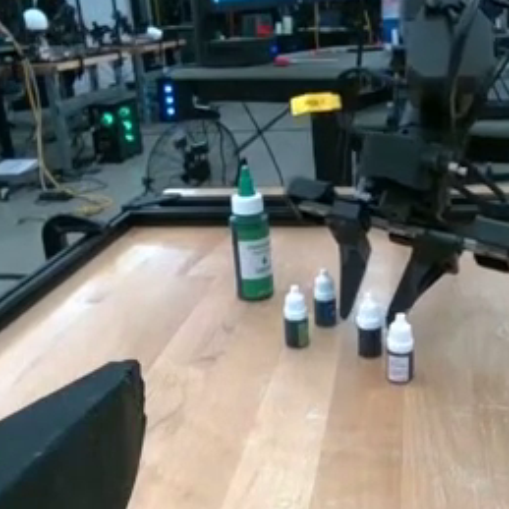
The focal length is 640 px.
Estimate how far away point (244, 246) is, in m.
0.559
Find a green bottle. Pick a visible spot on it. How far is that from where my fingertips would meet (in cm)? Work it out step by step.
Where the fingertips would meet: pixel (353, 371), depth ≈ 11.0 cm
Green bottle: pixel (252, 232), depth ≈ 55.4 cm
Ahead = object depth - fingertip depth = 55.4 - 11.0 = 44.4 cm
Right of the fingertips ≈ -4.6 cm
Down from the fingertips ≈ -4.2 cm
Distance = √(ahead² + right² + down²) = √(44.4² + (-4.6)² + (-4.2)²) = 44.8 cm
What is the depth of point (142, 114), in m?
4.721
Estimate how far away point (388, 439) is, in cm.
38.6
